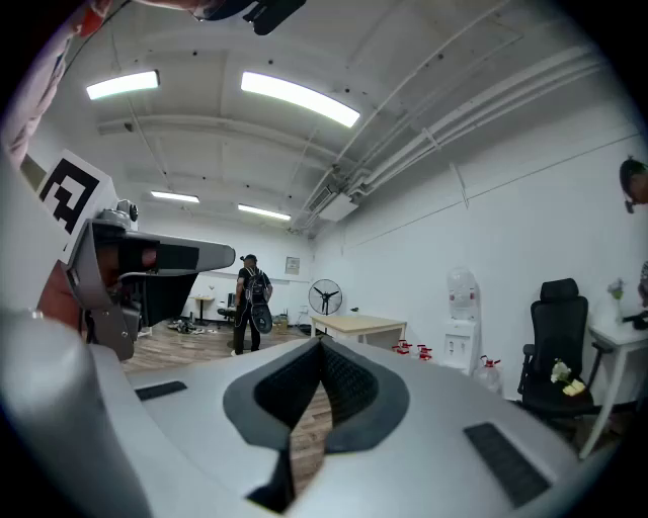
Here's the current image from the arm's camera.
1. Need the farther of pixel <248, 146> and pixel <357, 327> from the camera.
Pixel <248, 146> is the farther one.
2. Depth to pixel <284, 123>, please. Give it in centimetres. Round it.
Close to 184 cm.
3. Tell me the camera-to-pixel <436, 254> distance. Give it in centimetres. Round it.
Looks like 157 cm.
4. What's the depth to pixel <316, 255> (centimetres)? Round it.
About 491 cm.
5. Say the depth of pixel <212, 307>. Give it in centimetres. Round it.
The camera is 354 cm from pixel <212, 307>.
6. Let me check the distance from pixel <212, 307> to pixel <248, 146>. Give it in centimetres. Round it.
Just about 390 cm.
